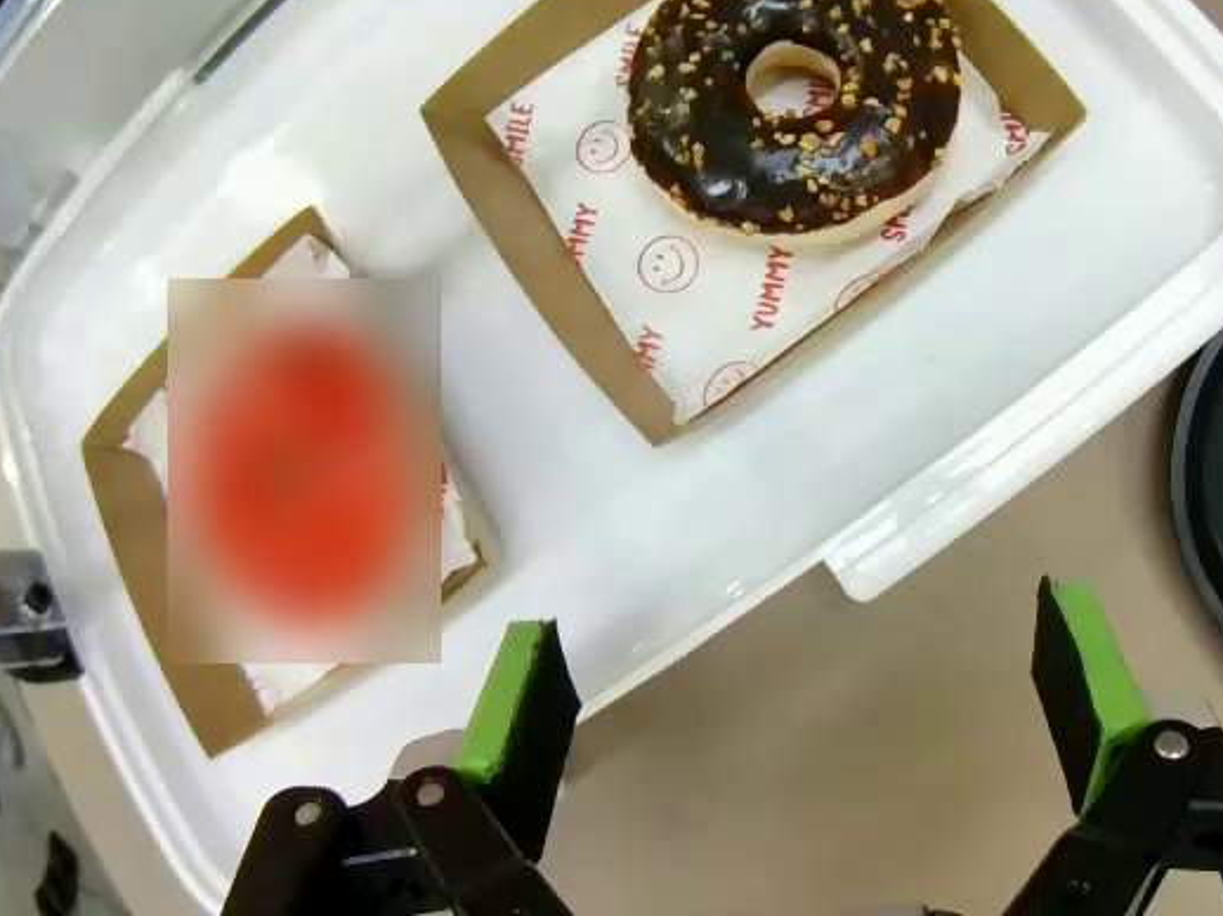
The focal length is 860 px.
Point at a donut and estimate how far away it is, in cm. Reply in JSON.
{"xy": [834, 12], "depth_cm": 21.7}
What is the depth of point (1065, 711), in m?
0.114
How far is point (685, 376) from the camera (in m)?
0.245
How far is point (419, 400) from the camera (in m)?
0.236
